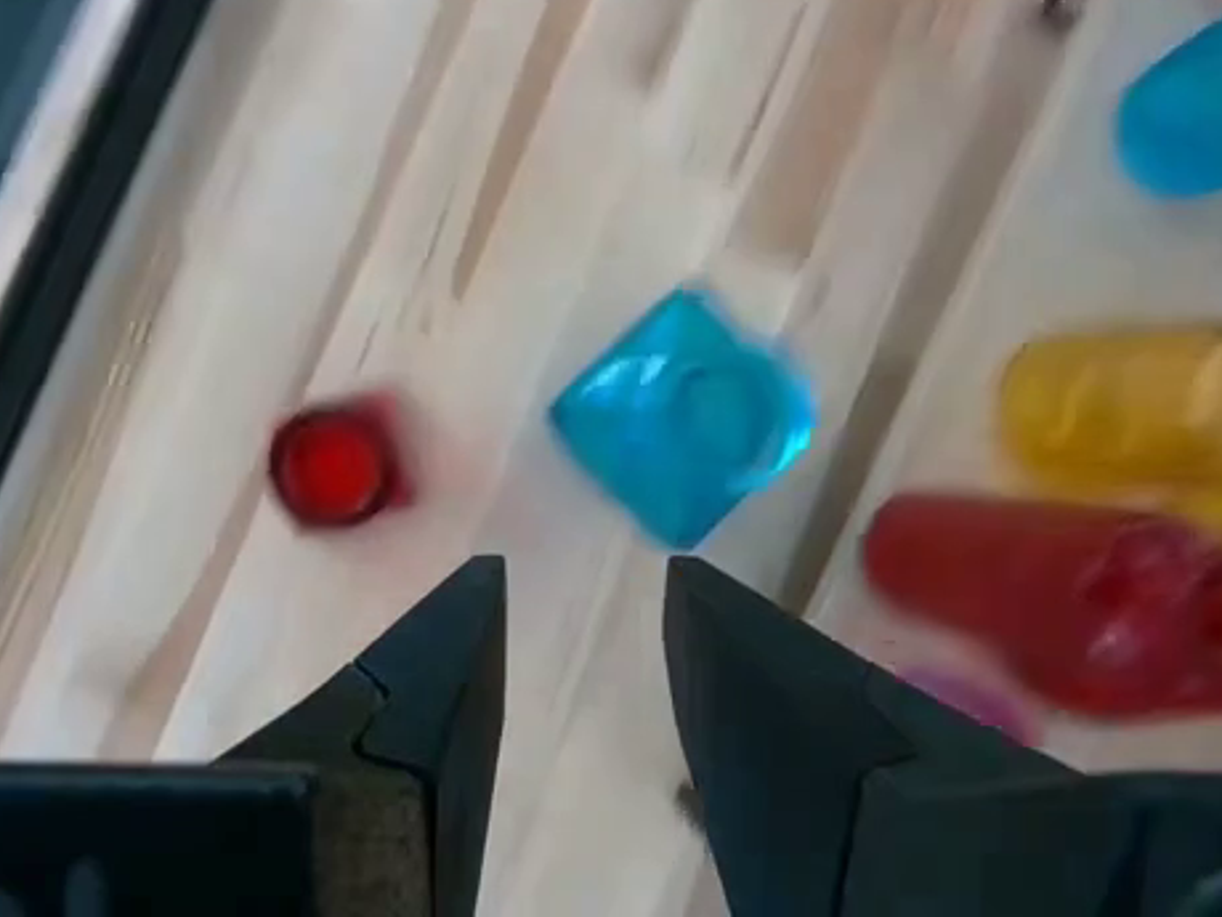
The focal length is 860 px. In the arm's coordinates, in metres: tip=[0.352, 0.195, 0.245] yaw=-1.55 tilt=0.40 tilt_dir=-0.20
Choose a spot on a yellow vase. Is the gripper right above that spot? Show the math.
Yellow vase: at (1154, 402)
Going straight down, the gripper lands at: (491, 516)
Gap right in the image ≈ 0.211 m
Gap up in the image ≈ 0.039 m
Image right, in the arm's axes = (cos(yaw), sin(yaw)) = (cos(-1.55), sin(-1.55)) = (0.021, -1.000)
Image up, in the arm's axes = (-sin(yaw), cos(yaw)) = (1.000, 0.021)
Move = gap right · image right + gap up · image up = 0.211 · (0.021, -1.000) + 0.039 · (1.000, 0.021) = (0.043, -0.210) m
Goal = tip + move = (0.352, 0.195) + (0.043, -0.210) = (0.395, -0.015) m
Length of the move = √(0.043² + (-0.210)²) = 0.214 m
Lined up (within 0.02 m)? 0.214 ≥ 0.02, so no
